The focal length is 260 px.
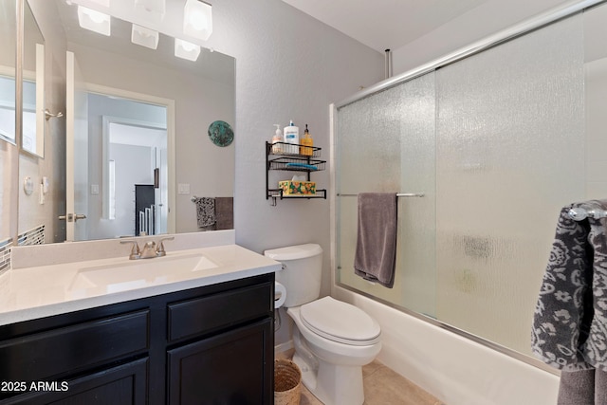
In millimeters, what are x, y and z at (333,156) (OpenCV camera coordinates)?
(230, -350, 2031)

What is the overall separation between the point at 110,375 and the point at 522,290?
63.7 inches

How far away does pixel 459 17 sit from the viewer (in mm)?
1888

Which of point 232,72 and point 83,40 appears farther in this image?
point 232,72

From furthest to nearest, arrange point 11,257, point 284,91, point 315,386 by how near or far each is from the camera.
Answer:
point 284,91
point 315,386
point 11,257

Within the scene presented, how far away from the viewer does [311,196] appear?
1.73 meters

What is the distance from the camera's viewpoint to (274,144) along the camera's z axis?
1.62 m

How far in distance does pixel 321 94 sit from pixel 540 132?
130cm

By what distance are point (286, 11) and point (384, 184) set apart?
1325 millimetres

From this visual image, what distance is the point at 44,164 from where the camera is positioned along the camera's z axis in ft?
3.48

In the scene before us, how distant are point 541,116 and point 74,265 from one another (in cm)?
207

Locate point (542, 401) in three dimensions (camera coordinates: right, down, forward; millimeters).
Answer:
(977, 813, 1077)

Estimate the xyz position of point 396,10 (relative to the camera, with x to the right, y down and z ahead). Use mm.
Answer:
(648, -1329, 1831)

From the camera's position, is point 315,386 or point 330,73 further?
point 330,73

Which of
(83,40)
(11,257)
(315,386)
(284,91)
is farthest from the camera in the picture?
(284,91)

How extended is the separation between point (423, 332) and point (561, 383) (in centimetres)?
91

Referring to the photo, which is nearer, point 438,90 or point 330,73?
point 438,90

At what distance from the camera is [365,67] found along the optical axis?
87.7 inches

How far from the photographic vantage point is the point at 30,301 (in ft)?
2.27

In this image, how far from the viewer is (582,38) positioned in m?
1.04

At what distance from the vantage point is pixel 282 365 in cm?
147

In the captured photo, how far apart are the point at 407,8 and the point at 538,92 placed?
43.7 inches

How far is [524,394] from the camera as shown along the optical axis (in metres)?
1.13
